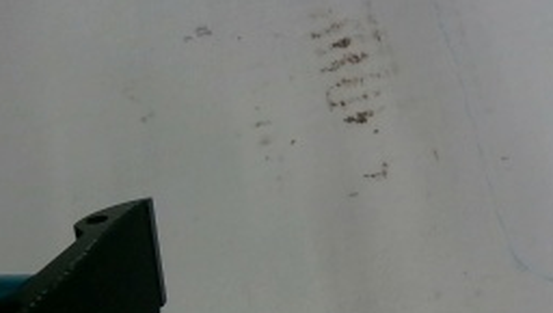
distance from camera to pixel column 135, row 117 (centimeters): 27.5
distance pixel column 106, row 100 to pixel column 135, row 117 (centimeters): 1.9
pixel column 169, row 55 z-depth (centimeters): 28.1
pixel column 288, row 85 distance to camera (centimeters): 27.1
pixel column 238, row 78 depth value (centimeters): 27.5
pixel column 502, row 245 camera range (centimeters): 24.2
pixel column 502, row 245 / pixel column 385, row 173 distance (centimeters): 7.5
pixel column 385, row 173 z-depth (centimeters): 25.6
